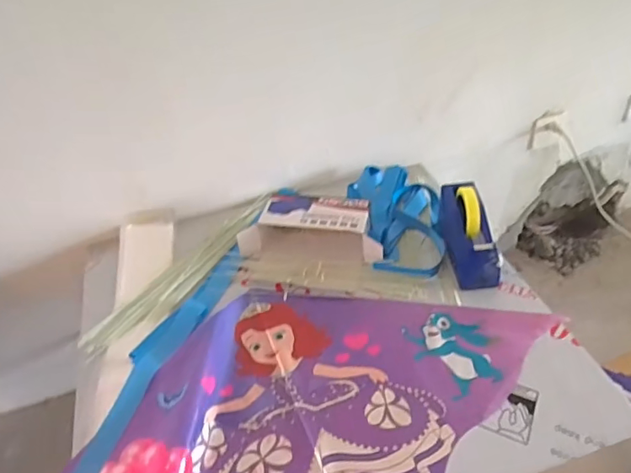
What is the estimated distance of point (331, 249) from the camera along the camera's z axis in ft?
3.286

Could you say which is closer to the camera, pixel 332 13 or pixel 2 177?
pixel 332 13

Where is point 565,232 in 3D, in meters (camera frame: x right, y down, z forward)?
(0.819, -0.014, 1.690)

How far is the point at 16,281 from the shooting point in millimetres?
1341

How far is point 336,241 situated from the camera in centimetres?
101.6

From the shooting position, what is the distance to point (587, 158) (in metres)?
1.414

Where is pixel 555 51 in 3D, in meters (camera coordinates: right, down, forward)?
(0.562, -0.432, 1.207)

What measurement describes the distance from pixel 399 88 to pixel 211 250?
58.6cm

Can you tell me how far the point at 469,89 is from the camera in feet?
4.034

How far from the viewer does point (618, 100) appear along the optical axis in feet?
4.383

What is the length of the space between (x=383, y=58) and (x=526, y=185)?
0.545 m

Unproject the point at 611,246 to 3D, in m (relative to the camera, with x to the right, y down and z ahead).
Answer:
(0.873, 0.030, 1.524)

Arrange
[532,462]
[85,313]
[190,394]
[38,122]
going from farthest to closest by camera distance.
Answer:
[38,122] → [85,313] → [190,394] → [532,462]

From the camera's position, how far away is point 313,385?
0.799 m

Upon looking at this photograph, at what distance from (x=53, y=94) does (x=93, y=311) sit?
66.1 cm

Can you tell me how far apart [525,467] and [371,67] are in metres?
0.891

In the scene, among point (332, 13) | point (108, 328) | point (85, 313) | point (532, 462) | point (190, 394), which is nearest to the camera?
point (532, 462)

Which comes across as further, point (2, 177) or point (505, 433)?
point (2, 177)

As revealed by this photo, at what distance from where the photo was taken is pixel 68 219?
1406 mm

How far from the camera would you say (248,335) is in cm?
88.1

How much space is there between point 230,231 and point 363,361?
0.411m

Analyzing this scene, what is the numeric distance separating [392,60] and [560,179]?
623 millimetres
